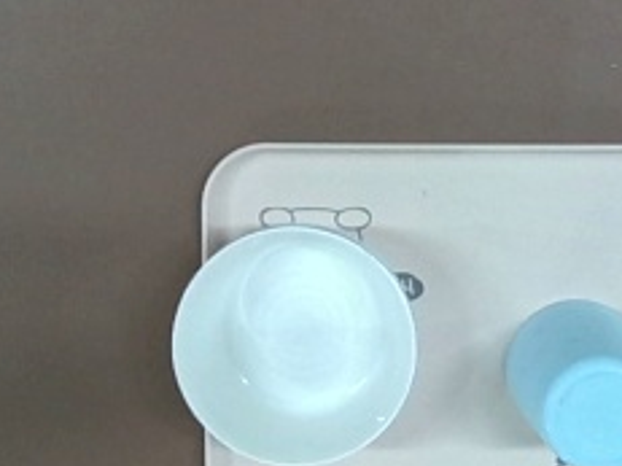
Which way does the light blue cup travel if it's shoved inward, toward the photo's middle, right or left?

left

Between the light blue cup and the image centre, which has the smaller pixel x-coordinate, the centre or the object?

the centre

